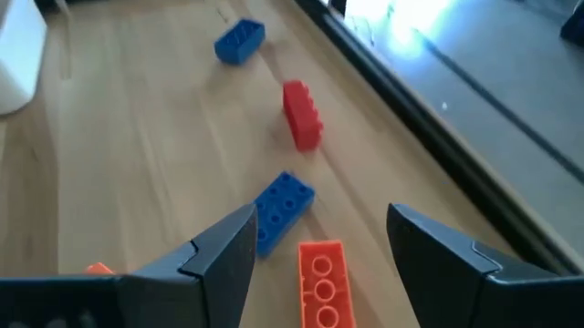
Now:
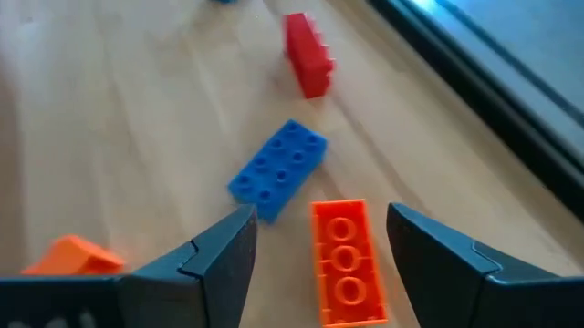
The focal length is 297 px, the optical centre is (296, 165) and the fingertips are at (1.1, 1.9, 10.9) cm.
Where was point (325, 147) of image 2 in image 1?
[312, 196]
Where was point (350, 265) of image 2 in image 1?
[329, 296]
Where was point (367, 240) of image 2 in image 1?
[344, 276]
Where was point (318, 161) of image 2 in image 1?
[306, 208]
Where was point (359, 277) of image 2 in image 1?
[336, 306]
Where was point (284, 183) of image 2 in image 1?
[277, 225]
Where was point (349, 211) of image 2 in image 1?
[329, 251]
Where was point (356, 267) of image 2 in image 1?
[333, 298]
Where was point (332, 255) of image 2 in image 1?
[314, 288]
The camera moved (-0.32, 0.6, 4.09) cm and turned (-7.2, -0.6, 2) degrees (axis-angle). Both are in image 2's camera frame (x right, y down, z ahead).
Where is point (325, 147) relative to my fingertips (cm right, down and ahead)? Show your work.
Match in image 1: (312, 196)
Lens distortion: small, but the point shifts too little to triangulate reliably
Estimated depth ≈ 19.9 cm
Right of the camera = (x - centre x) * depth / focal length = (325 - 296) * 19.9 / 297 = 1.9 cm
Down from the camera = (y - centre y) * depth / focal length = (147 - 165) * 19.9 / 297 = -1.2 cm
From the fingertips = (right, down, depth) - fingertips = (1.9, -1.2, 19.9) - (1.1, 1.9, 10.9) = (0.8, -3.1, 9.0) cm
If I closed now, would that point be between the fingertips? no
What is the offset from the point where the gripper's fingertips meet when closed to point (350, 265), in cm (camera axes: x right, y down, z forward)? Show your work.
Match in image 1: (329, 296)
Lens distortion: small
Without the rotation = (329, 296) rotated by (7.2, 0.6, -2) degrees = (334, 252)
Shift in x = 334 - 350 = -16 px
Pixels from centre = 334 - 296 = 38 px
Depth = (focal length * move right - pixels from centre * move ahead) / shift = (297 * (-0.32) - 38 * 4.09) / (-16) = (-95.04 - 155.42) / (-16) = -250.46 / (-16) = 15.7 cm
Right of the camera = (x - centre x) * depth / focal length = (350 - 296) * 15.7 / 297 = 2.9 cm
Down from the camera = (y - centre y) * depth / focal length = (265 - 165) * 15.7 / 297 = 5.3 cm
From the fingertips = (right, down, depth) - fingertips = (2.9, 5.3, 15.7) - (1.1, 1.9, 10.9) = (1.8, 3.4, 4.8) cm
If I closed now, would that point be between the fingertips? no
